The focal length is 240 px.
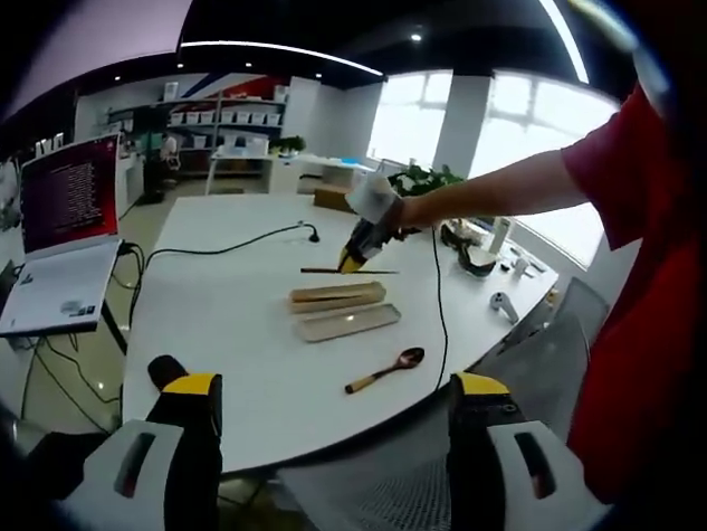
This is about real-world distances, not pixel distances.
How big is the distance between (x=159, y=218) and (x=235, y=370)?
3.176m

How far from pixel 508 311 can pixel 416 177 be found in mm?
793

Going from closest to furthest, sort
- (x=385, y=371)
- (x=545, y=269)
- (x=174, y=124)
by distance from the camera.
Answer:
(x=385, y=371) < (x=545, y=269) < (x=174, y=124)

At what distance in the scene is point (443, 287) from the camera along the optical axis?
717 mm

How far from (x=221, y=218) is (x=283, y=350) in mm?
654

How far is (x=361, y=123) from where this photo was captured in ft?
14.838

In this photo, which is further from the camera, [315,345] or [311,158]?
[311,158]

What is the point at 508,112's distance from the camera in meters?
1.917

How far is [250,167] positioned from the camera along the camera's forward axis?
4.409 m

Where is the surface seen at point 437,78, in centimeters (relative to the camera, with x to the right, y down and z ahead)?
(139.1, -302.8, 276.5)

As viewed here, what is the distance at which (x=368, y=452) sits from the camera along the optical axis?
25.9 centimetres

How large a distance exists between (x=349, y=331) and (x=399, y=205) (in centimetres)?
26.2

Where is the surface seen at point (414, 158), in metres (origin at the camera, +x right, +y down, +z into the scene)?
(1.005, -1.736, 3.466)

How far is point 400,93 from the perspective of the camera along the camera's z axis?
350.8cm

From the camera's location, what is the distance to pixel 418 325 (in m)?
0.528

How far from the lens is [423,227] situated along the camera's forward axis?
393 millimetres

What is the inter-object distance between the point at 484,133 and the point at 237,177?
15.108 ft

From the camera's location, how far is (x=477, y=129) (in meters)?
2.332

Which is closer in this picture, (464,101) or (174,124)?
(464,101)

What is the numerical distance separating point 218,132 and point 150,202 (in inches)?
95.67

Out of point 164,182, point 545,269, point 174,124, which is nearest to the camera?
point 545,269

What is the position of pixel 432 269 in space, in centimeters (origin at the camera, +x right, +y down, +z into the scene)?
(28.3, 1.5, 81.3)

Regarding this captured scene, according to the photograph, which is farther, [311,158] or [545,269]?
[311,158]
